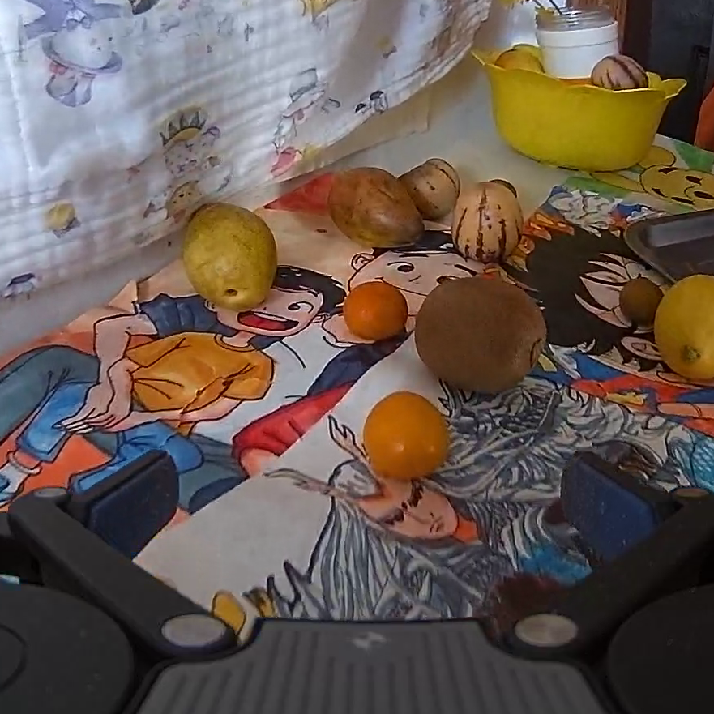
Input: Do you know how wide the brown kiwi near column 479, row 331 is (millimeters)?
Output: 59 millimeters
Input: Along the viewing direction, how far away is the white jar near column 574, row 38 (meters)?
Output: 0.497 meters
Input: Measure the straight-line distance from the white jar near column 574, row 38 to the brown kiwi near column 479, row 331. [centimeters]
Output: 37.6 centimeters
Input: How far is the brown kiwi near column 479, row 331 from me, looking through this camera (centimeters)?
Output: 26.7 centimeters
